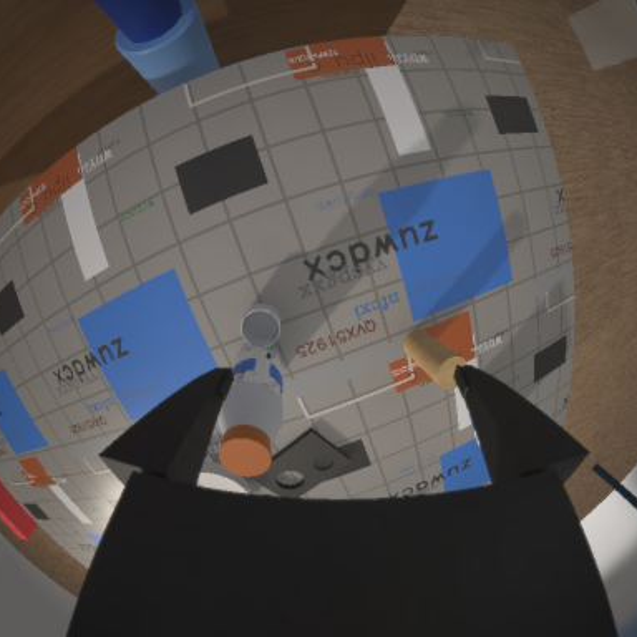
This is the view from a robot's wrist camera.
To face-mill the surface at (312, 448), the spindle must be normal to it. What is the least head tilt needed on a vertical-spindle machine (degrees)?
About 2°.
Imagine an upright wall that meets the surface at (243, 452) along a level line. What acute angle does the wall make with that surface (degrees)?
About 90°.
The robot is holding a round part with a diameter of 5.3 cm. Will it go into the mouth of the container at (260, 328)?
No.
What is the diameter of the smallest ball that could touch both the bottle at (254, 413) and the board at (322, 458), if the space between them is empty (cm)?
About 6.8 cm.
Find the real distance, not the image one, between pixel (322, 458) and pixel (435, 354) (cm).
About 17.8 cm.
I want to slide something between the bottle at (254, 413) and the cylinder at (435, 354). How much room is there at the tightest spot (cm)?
About 12.1 cm.
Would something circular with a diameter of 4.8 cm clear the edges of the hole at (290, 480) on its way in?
No.
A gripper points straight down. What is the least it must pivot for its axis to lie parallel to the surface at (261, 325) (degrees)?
About 90°.
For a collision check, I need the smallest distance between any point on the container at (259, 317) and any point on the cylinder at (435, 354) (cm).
About 12.3 cm.
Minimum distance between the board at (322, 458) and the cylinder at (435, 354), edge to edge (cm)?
About 12.7 cm.
